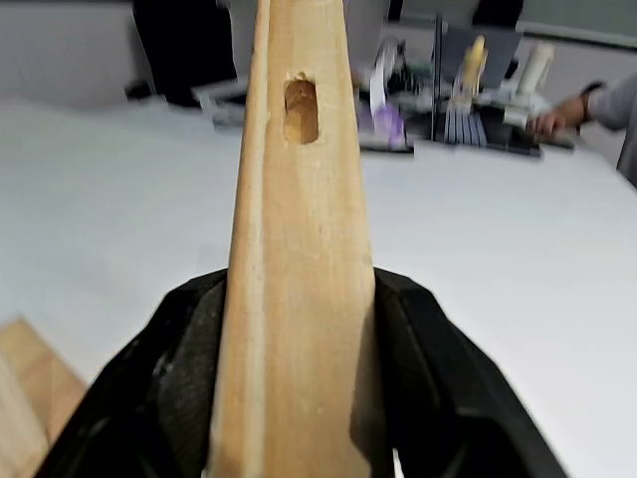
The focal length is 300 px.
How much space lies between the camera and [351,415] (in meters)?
0.067

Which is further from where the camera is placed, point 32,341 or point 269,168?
point 32,341

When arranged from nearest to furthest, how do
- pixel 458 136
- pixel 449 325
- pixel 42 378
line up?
pixel 449 325, pixel 42 378, pixel 458 136

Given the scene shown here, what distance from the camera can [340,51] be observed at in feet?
0.391

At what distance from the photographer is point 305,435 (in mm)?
65

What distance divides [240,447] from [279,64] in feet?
0.400

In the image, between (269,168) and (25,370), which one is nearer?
(269,168)

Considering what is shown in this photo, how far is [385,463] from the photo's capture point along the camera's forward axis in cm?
6.5

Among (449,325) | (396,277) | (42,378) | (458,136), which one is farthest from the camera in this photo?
(458,136)

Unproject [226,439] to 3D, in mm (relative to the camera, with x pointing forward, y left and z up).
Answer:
(64, 18, -39)

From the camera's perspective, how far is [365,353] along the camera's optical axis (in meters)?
0.074

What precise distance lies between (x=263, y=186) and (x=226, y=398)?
0.058 meters

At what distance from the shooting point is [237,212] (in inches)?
3.56

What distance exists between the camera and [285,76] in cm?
11.1

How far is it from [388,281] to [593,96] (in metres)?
1.109

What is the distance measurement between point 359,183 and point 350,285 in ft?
0.117

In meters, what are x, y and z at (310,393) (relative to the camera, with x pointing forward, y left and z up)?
(0.068, 0.001, -0.031)

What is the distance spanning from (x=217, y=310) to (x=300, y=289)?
0.071ft

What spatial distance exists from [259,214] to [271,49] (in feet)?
0.240

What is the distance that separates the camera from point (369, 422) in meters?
0.067

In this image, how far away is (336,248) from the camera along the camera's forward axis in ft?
0.280

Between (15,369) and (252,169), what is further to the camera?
(15,369)

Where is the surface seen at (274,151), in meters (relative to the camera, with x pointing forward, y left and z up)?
(0.097, 0.012, 0.034)
